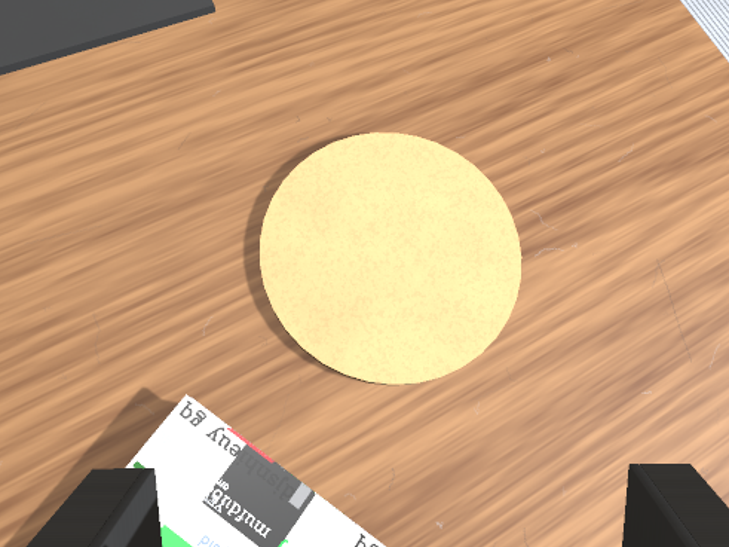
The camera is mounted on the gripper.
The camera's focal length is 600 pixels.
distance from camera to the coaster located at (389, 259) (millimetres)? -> 213mm
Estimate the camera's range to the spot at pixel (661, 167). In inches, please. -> 9in
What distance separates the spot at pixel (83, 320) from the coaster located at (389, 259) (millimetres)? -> 103mm
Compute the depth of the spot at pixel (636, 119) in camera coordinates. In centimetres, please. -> 25cm
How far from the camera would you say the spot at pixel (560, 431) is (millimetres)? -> 206mm
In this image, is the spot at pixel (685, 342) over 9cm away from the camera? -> Yes
